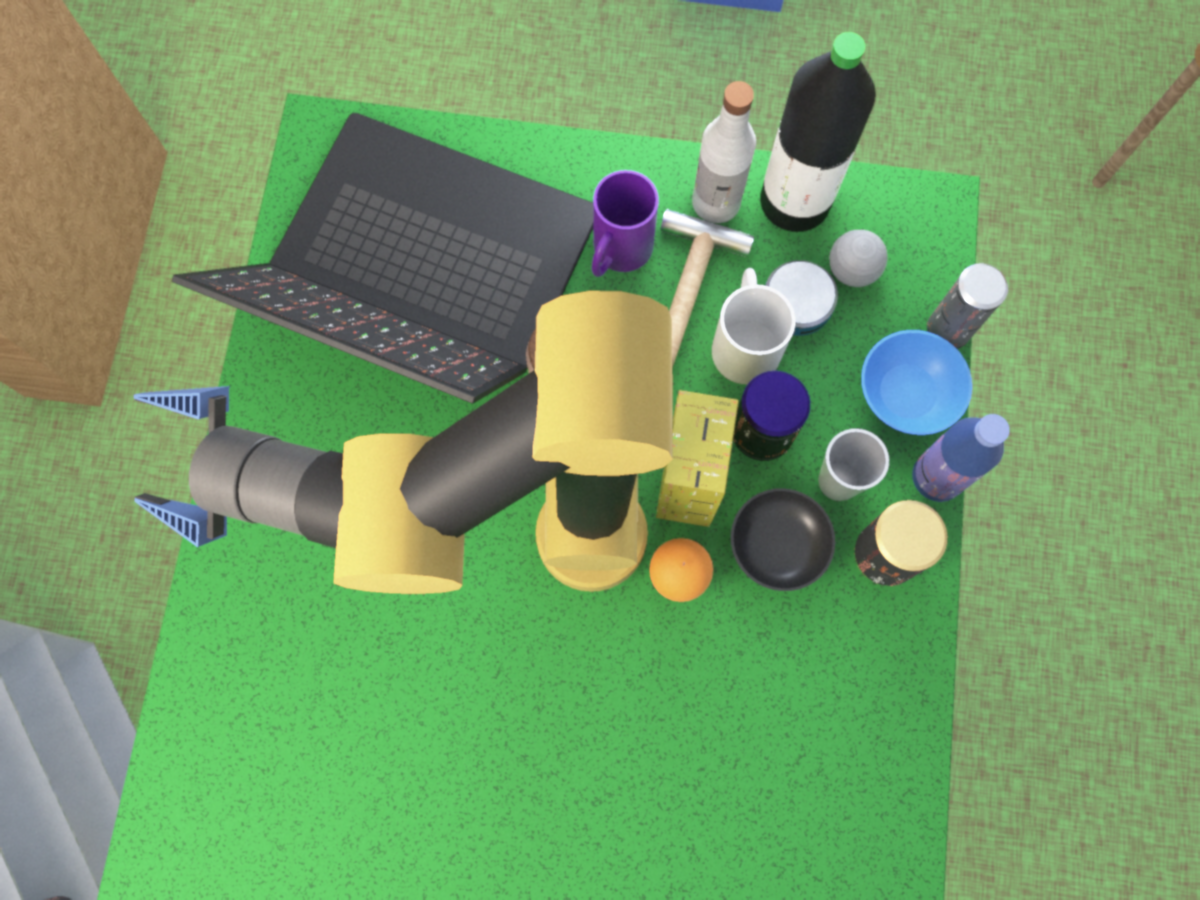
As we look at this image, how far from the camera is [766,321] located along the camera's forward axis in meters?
1.343

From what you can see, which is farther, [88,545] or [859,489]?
[88,545]

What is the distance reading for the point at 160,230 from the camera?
2.374 m

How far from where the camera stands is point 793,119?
3.926ft

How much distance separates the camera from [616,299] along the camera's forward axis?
0.751 metres

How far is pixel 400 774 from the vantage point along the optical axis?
1.223m

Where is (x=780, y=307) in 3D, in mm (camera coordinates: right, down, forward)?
(203, -160, 1285)

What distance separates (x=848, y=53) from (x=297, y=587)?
0.807 metres

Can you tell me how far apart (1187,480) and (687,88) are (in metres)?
1.296

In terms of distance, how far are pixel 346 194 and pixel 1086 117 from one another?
1763mm

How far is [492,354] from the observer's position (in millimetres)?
1327

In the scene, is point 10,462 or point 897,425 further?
point 10,462

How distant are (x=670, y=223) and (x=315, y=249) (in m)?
0.427

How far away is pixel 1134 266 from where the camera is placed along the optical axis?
235.9 centimetres

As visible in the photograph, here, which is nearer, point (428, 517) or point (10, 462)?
point (428, 517)

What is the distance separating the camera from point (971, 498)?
2226 mm

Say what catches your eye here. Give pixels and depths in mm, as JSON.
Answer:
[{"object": "can", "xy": [806, 293], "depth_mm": 1336}, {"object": "bottle", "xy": [818, 136], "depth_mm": 1189}]

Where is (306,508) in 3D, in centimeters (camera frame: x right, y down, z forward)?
(-21.6, 4.3, 84.4)
